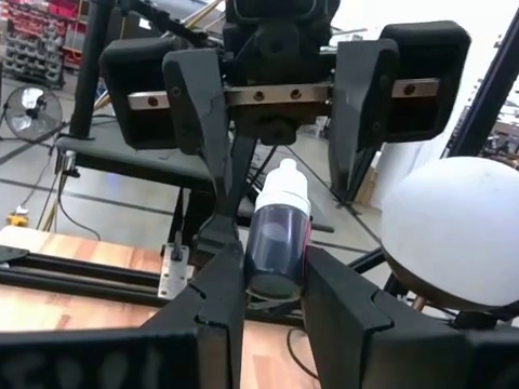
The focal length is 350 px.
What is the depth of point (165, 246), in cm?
78.3
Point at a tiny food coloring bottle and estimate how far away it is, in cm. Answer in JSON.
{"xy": [276, 231], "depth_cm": 9.8}
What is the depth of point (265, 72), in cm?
19.2
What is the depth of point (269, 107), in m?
0.200
